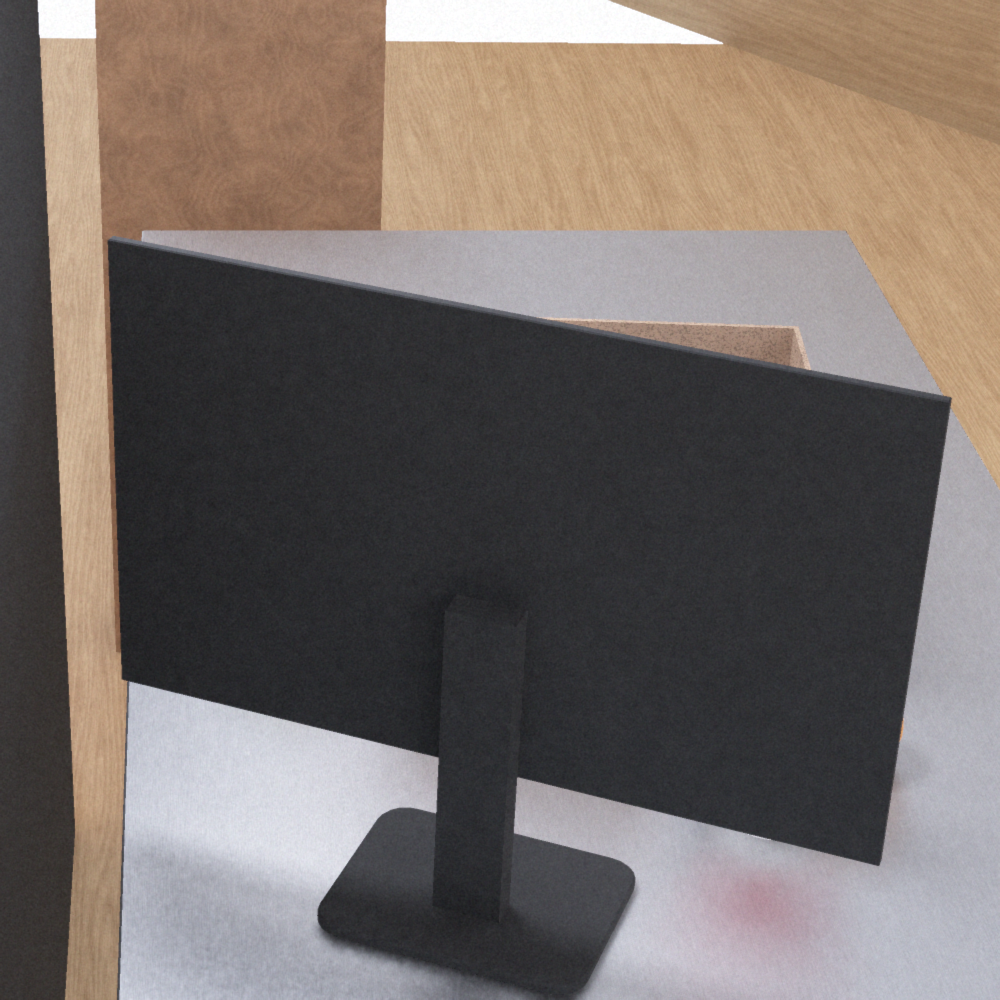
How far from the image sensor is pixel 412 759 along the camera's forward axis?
211.4 centimetres

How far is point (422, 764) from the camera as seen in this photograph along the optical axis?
2109mm

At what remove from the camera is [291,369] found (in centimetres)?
177.9

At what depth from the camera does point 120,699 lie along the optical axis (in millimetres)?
3819

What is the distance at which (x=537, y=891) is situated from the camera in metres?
1.95

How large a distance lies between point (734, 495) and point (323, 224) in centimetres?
199.5

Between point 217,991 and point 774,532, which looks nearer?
point 774,532

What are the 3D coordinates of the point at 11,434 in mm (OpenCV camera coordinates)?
(-477, -64, 2416)

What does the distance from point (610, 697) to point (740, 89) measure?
4.77m

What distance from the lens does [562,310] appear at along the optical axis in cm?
293.0

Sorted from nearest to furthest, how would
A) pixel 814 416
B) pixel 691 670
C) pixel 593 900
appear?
pixel 814 416 < pixel 691 670 < pixel 593 900

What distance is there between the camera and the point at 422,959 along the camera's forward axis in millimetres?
1882

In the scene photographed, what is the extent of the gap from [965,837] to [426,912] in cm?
46.5

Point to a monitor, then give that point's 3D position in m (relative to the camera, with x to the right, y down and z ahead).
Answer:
[517, 578], at (0.013, 0.057, 1.794)

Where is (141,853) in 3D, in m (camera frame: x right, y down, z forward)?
(-0.287, 0.283, 1.983)

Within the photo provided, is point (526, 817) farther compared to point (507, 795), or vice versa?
point (526, 817)

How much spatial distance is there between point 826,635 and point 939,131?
4.66 meters

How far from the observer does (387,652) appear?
186.4 cm
